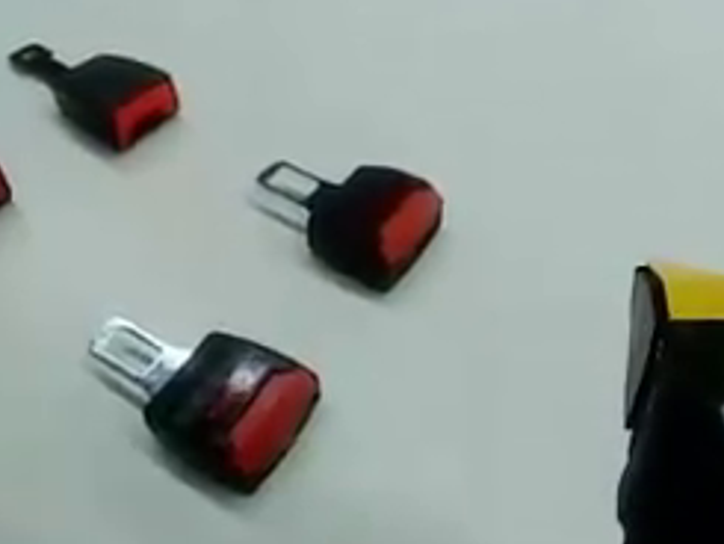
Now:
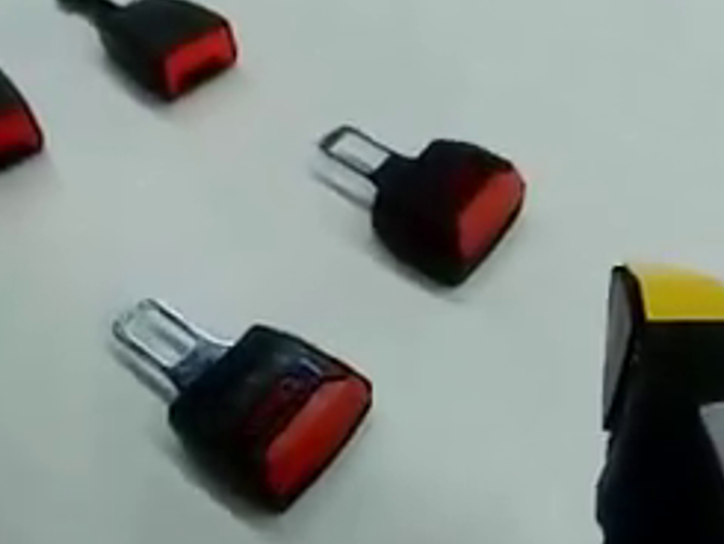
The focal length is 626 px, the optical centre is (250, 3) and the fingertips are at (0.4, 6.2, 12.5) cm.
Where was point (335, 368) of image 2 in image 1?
[284, 363]
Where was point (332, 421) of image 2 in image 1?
[286, 409]
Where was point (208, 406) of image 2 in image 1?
[176, 405]
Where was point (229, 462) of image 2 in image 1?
[197, 451]
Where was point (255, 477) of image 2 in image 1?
[221, 462]
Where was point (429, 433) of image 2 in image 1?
[376, 418]
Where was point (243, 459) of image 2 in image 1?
[209, 446]
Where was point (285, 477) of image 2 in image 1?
[249, 461]
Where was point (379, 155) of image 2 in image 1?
[311, 184]
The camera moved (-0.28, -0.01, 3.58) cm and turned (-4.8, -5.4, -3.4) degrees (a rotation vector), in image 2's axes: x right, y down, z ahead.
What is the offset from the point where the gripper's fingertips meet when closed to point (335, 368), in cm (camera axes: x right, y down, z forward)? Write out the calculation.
In image 1: (284, 363)
Lens distortion: noticeable, but triangulation still works here
Without the rotation = (284, 363) rotated by (4.8, 5.4, 3.4) degrees = (322, 302)
Parallax in y = 302 - 368 = -66 px
Pixels from centre = 302 - 3 = 299 px
Depth = (focal length · move down - pixels from centre · move ahead) / parallax = (626 · (-0.01) - 299 · 3.58) / (-66) = (-6.26 - 1070.42) / (-66) = -1076.68 / (-66) = 16.3 cm
Right of the camera ≈ 2.5 cm
Down from the camera ≈ 10.9 cm
From the fingertips = (right, down, depth) - fingertips = (2.5, 10.9, 16.3) - (0.4, 6.2, 12.5) = (2.1, 4.7, 3.8) cm
Would the fingertips close on that exact spot? no
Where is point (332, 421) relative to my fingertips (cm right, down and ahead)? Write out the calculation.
In image 1: (286, 409)
Lens distortion: noticeable, but triangulation still works here
Without the rotation = (286, 409) rotated by (4.8, 5.4, 3.4) degrees = (321, 344)
Parallax in y = 344 - 421 = -77 px
Pixels from centre = 344 - 3 = 341 px
Depth = (focal length · move down - pixels from centre · move ahead) / parallax = (626 · (-0.01) - 341 · 3.58) / (-77) = (-6.26 - 1220.78) / (-77) = -1227.04 / (-77) = 15.9 cm
Right of the camera ≈ 2.5 cm
Down from the camera ≈ 12.7 cm
From the fingertips = (right, down, depth) - fingertips = (2.5, 12.7, 15.9) - (0.4, 6.2, 12.5) = (2.1, 6.5, 3.4) cm
Would the fingertips close on that exact spot? no
